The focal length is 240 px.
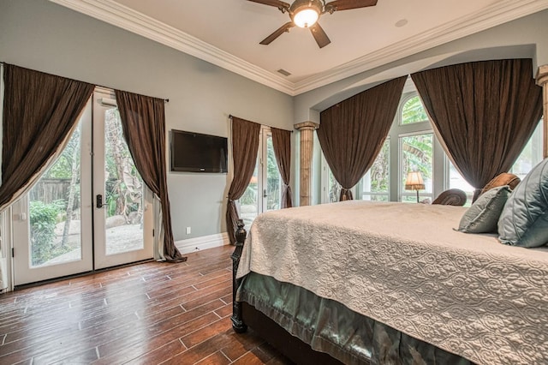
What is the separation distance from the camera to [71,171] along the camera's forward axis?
9.61ft

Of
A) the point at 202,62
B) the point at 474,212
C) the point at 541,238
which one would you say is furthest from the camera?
the point at 202,62

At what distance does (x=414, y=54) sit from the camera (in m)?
3.99

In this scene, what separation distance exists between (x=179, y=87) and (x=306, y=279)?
366 centimetres

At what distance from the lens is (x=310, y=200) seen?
563 centimetres

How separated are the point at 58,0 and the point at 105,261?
3.23m

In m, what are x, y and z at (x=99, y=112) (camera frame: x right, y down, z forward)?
(-2.29, -0.92, 3.11)

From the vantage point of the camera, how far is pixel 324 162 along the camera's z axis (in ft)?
20.0

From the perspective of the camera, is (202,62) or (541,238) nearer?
(541,238)

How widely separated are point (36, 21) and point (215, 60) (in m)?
2.29

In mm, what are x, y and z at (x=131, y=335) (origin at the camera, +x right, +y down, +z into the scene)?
(-1102, 1181, 1830)

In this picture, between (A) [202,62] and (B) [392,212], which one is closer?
(B) [392,212]

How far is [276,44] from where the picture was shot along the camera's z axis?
396 cm

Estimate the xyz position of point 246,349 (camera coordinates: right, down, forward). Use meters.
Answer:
(-0.20, 1.19, 1.69)

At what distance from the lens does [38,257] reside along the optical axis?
272cm

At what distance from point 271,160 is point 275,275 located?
3942 mm

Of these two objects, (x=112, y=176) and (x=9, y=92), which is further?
(x=112, y=176)

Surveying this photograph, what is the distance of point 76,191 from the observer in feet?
9.71

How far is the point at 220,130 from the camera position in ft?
14.4

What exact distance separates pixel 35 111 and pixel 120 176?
42.8 inches

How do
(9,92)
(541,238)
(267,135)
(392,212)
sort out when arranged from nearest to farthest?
(541,238) → (392,212) → (9,92) → (267,135)

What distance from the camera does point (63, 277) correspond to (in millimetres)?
2854

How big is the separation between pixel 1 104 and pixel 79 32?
122 centimetres
